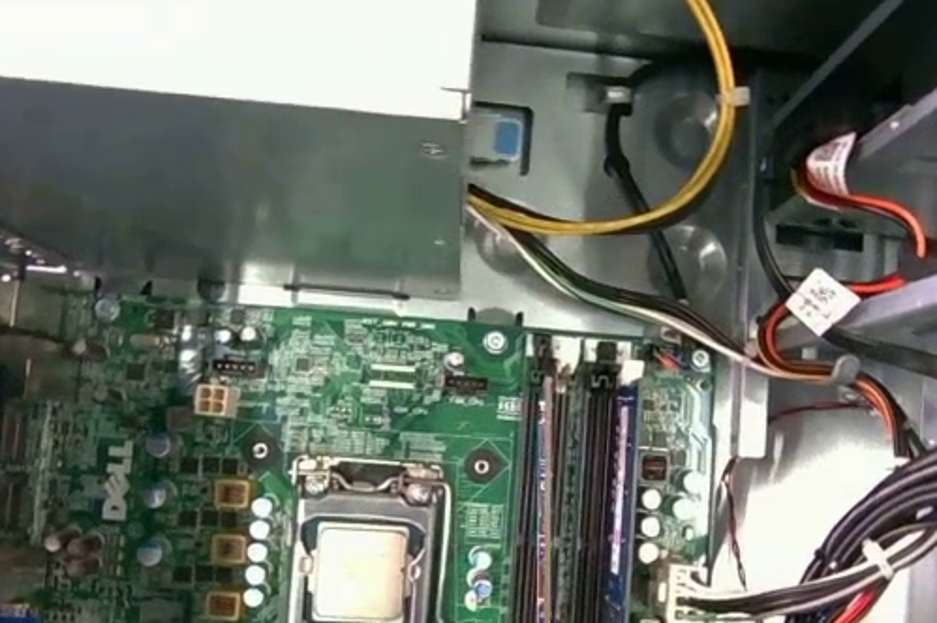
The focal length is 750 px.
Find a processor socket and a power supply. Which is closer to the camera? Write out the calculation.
Processor socket: at (365, 573), depth ~ 24.5 cm
Power supply: at (188, 57), depth ~ 11.6 cm
Comparison: 11.6 < 24.5
Closer: power supply
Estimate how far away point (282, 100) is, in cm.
11.7
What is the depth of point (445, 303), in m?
0.270
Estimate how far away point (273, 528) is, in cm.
24.9
